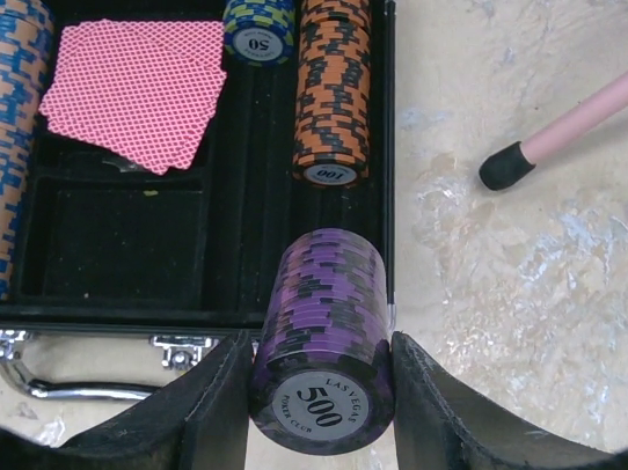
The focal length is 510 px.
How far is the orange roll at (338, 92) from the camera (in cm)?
26.5
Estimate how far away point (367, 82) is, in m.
0.27
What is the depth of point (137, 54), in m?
0.29
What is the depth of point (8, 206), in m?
0.26
